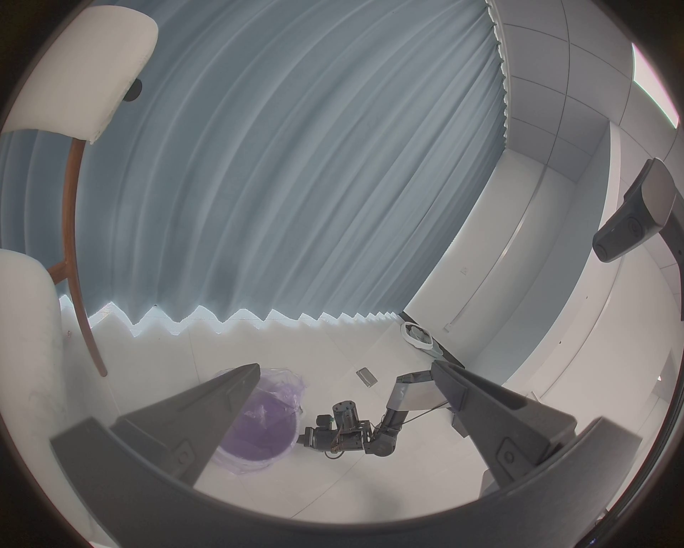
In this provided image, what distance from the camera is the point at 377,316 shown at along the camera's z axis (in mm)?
1947

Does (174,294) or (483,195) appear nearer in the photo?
(174,294)

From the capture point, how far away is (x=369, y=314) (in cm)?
187.1

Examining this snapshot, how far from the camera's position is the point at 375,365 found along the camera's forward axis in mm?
1154

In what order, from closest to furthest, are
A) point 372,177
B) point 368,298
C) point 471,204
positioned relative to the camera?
point 372,177, point 368,298, point 471,204

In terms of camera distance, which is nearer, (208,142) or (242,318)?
(208,142)

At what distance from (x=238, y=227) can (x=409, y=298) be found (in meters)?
2.048

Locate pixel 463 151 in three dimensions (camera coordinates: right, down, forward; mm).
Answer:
(943, -962, 1119)

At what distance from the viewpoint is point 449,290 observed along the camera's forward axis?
203.5 centimetres

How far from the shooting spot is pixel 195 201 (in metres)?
0.431

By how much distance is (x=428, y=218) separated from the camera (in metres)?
1.368

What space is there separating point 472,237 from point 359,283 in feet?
5.462

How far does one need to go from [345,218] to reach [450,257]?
176.4 centimetres

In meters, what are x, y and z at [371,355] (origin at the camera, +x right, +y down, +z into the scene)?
(0.197, 0.566, 1.231)

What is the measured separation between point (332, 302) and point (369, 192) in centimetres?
72.8

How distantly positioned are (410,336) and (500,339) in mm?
1014

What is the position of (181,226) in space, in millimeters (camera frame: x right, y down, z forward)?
(-505, -151, 457)

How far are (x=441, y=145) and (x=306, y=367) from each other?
1.506m

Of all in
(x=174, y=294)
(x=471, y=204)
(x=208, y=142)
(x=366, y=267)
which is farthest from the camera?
(x=471, y=204)

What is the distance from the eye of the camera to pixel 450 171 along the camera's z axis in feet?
3.856

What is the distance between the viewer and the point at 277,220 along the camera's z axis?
0.685m

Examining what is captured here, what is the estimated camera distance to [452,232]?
1.902 metres

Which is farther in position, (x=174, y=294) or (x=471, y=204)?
(x=471, y=204)
